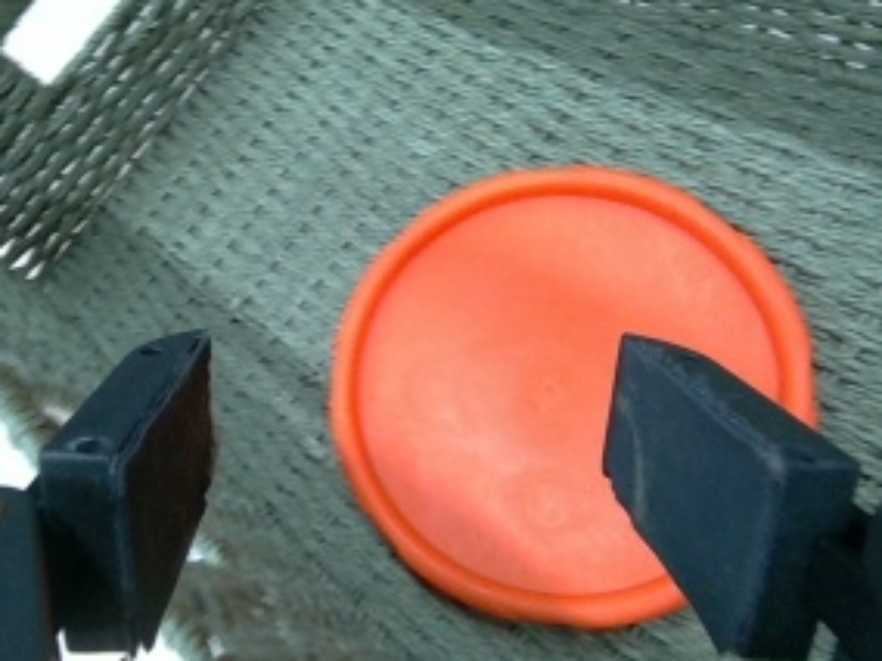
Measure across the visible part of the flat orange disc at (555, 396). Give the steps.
Actual size ≈ 15.1 cm
Opposite edges: (423, 579), (696, 202)
Size in pixels = √((696 - 423)² + (579 - 202)²) = 465 px
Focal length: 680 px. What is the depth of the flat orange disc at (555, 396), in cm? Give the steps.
Distance = focal length · actual size / size in pixels = 680 · 15.1 / 465 = 22.1 cm
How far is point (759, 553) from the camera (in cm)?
6.9
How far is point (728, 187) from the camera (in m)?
0.239
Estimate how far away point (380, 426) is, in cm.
24.1
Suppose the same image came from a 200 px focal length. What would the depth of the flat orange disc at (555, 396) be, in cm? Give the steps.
Distance = focal length · actual size / size in pixels = 200 · 15.1 / 465 = 6.5 cm
